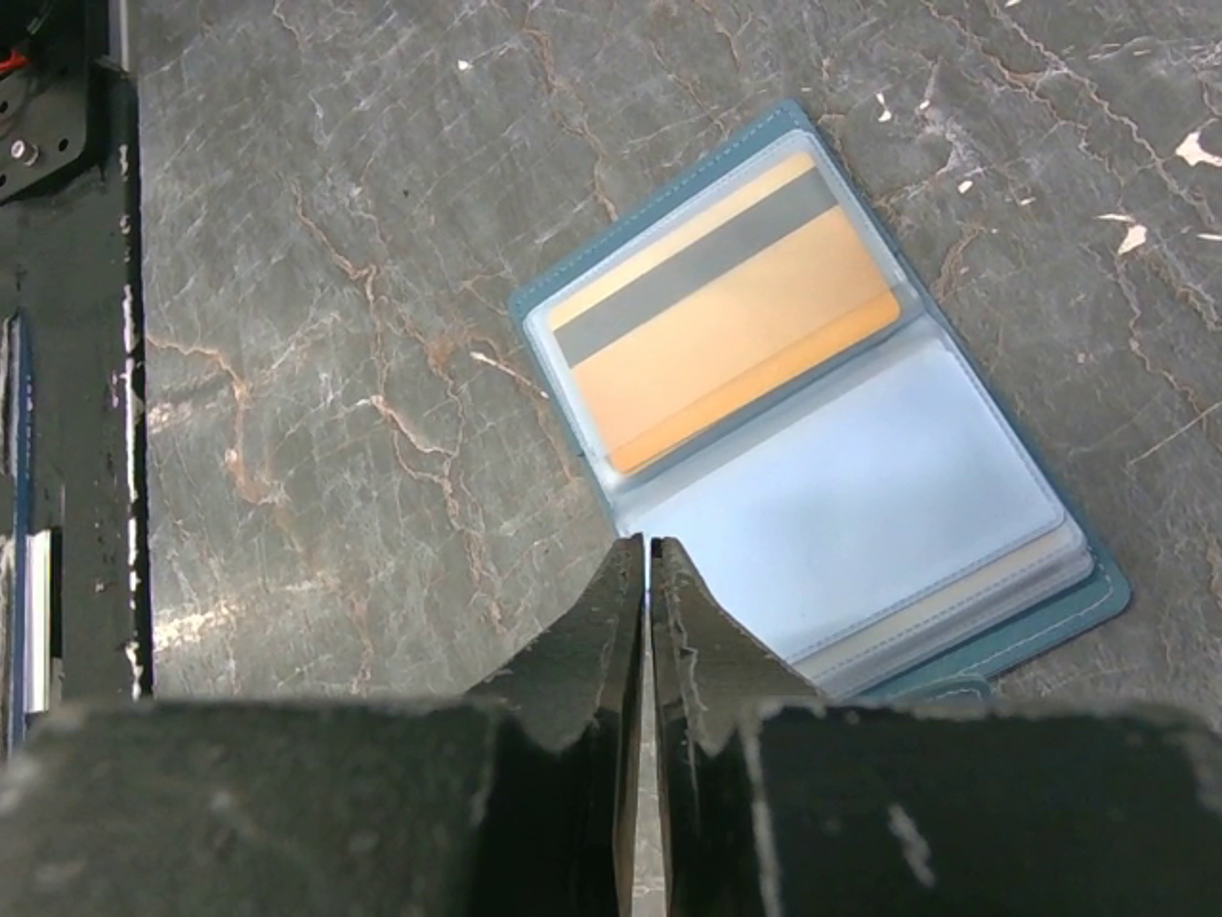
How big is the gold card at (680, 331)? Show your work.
True size ≈ 8.5 cm
Edge pixels: (579, 390), (855, 231)
Size in pixels = sqrt((855 - 579)^2 + (390 - 231)^2) = 319 px
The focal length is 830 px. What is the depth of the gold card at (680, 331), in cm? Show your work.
Distance = focal length * true size / size in pixels = 830 * 8.5 / 319 = 22.1 cm
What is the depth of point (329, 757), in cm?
3.2
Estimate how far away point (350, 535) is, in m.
0.268
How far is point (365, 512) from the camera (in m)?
0.267
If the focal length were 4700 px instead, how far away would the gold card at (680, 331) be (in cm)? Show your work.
Distance = focal length * true size / size in pixels = 4700 * 8.5 / 319 = 125.2 cm
